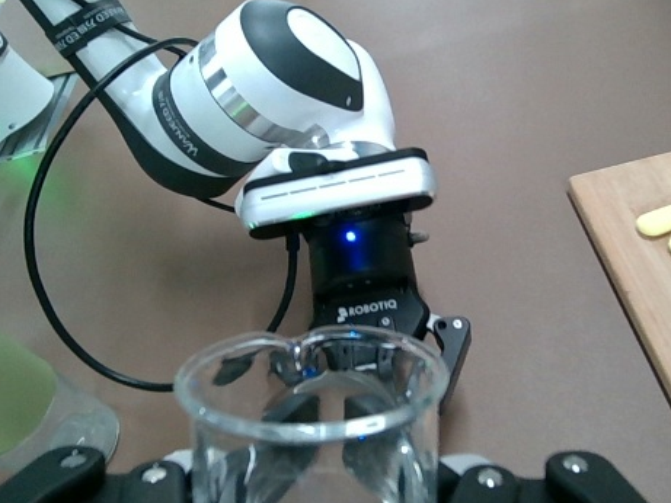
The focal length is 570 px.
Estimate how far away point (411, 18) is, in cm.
76.5
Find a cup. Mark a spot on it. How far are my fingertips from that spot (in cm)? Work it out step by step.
Where the fingertips would meet: at (339, 425), depth ≈ 16.4 cm
Cup: at (283, 400), depth ≈ 15.0 cm
Forward = object depth - fingertip depth = 15.0 - 16.4 = -1.4 cm
Right of the fingertips ≈ -1.4 cm
Down from the fingertips ≈ -1.2 cm
Distance = √(forward² + right² + down²) = √((-1.4)² + (-1.4)² + (-1.2)²) = 2.3 cm
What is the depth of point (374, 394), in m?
0.150
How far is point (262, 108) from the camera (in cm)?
32.6
